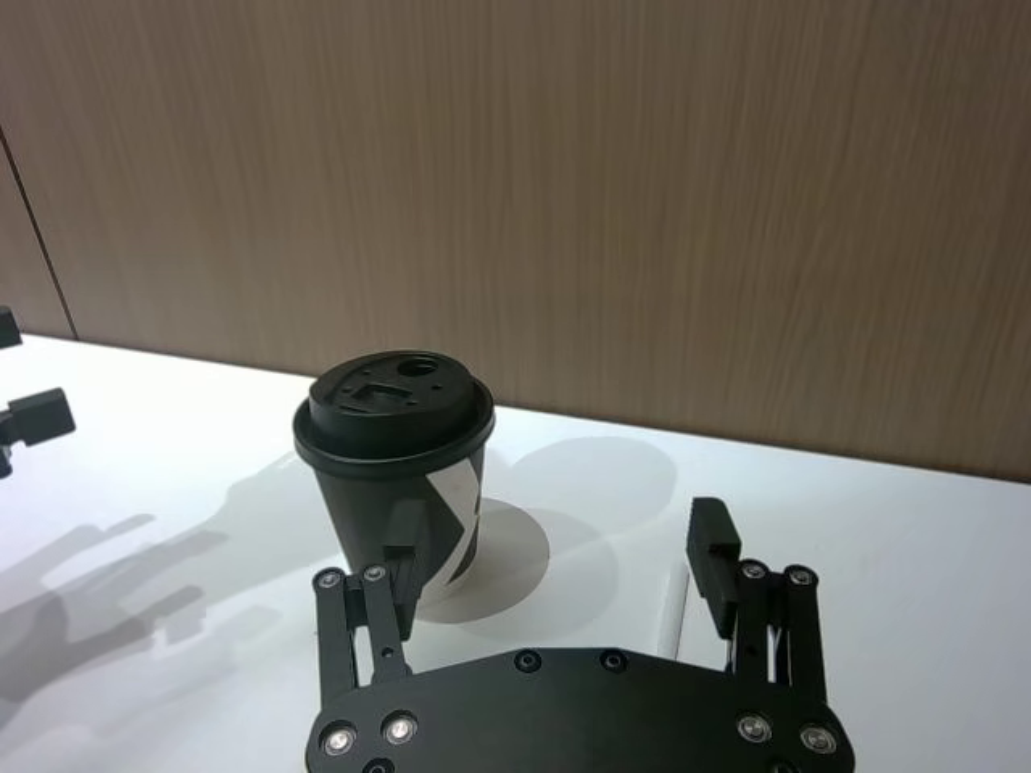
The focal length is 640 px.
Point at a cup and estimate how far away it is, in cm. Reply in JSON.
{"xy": [395, 425], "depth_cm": 25.7}
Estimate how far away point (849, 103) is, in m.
0.324
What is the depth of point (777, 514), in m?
0.365
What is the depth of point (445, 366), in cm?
30.2
